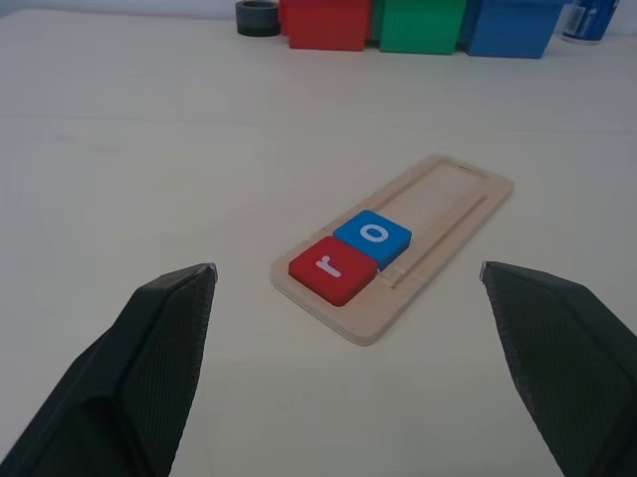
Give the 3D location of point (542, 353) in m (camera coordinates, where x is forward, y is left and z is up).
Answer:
(0.077, -0.045, -0.022)

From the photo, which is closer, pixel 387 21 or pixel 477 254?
pixel 477 254

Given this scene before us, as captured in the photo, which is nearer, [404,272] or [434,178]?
[404,272]

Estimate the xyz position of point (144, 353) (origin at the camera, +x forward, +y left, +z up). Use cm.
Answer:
(6.4, 2.8, -1.8)

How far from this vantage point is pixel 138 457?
6.2 centimetres

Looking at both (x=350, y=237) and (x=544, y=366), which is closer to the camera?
(x=544, y=366)

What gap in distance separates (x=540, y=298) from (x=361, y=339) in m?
0.115

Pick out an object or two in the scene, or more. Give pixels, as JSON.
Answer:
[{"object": "tray", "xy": [430, 207]}]

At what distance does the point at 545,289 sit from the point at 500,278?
0.060ft

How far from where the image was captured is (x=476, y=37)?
55.4cm

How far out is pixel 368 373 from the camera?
174mm

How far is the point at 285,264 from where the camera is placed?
223 mm

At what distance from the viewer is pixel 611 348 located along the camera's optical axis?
0.062m

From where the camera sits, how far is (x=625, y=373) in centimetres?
5.8

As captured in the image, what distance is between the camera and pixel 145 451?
0.206 ft

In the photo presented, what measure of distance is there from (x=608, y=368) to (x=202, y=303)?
81 mm

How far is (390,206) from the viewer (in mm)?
275
